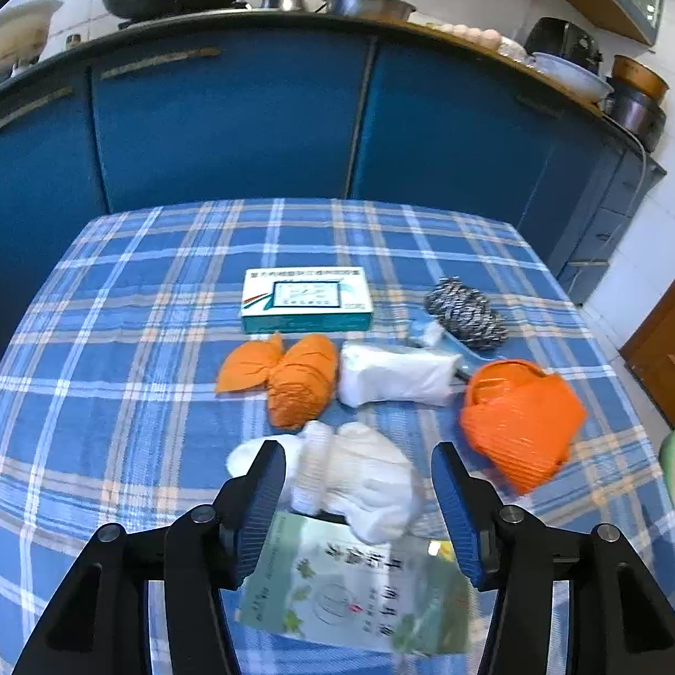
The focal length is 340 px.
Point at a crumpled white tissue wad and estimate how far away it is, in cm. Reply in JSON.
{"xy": [364, 479], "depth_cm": 13.1}
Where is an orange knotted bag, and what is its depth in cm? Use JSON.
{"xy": [293, 381], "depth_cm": 18.0}
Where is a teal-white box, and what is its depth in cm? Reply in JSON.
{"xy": [306, 301], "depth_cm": 22.6}
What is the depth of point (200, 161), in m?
0.37
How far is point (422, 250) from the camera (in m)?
0.33
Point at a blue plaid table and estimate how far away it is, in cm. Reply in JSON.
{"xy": [112, 326], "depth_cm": 21.2}
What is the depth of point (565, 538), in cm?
6.7
